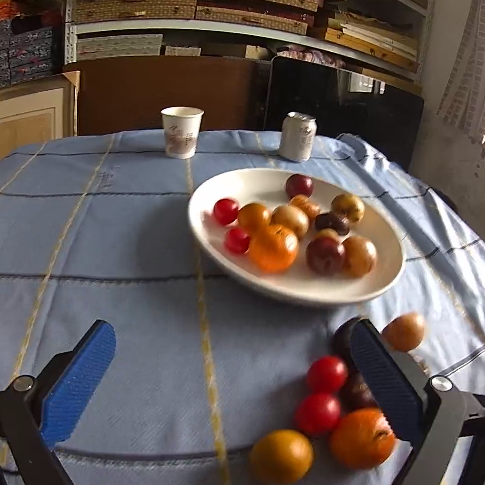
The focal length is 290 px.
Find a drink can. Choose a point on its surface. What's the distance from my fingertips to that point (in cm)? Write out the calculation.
Where the fingertips would meet: at (231, 318), depth: about 13.1 cm
Drink can: at (300, 127), depth: about 50.5 cm
Forward = object depth - fingertip depth = 50.5 - 13.1 = 37.4 cm
Right of the fingertips: about 12.9 cm
Down from the fingertips: about -25.2 cm
Total distance = sqrt(forward^2 + right^2 + down^2) = sqrt(37.4^2 + 12.9^2 + (-25.2)^2) = 46.9 cm
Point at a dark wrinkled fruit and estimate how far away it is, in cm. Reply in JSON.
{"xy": [326, 220], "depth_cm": 32.1}
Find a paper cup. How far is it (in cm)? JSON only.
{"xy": [179, 120], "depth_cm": 45.2}
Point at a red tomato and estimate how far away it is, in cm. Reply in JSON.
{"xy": [318, 415], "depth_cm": 15.8}
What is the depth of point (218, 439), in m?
0.161
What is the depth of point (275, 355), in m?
0.219
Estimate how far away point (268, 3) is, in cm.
99.1
